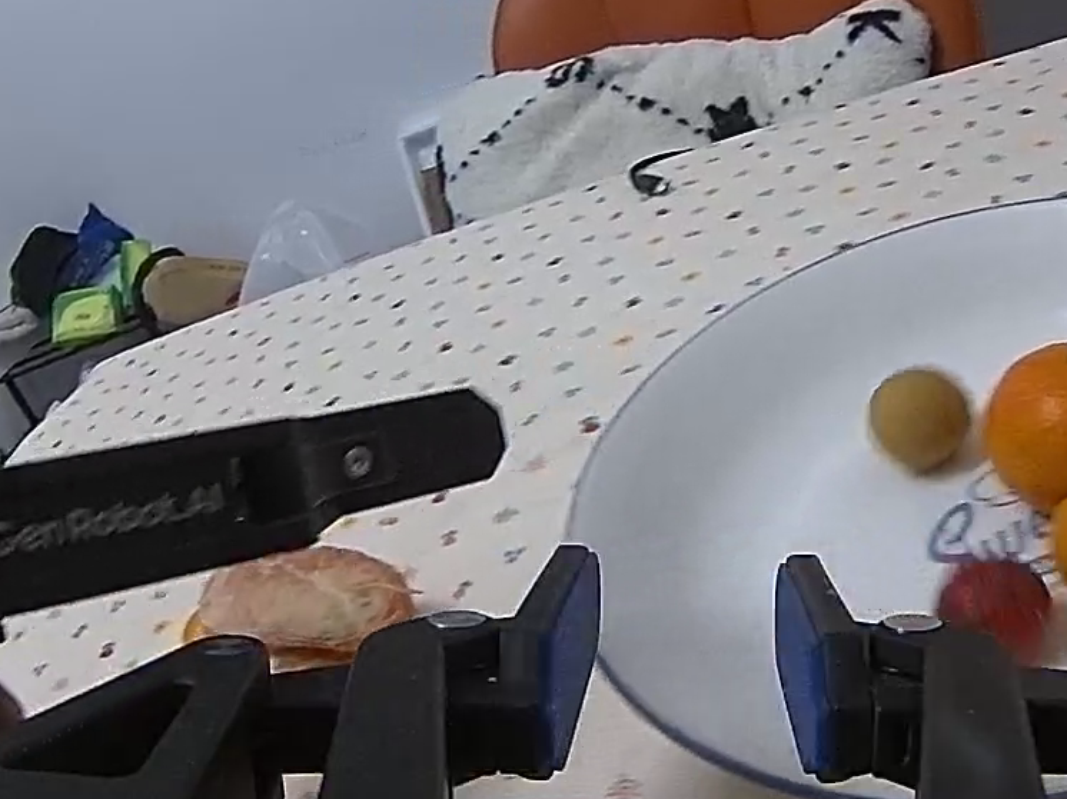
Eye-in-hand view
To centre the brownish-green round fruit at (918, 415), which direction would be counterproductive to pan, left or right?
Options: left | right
left
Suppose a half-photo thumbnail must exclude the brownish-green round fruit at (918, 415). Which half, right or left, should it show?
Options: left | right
left
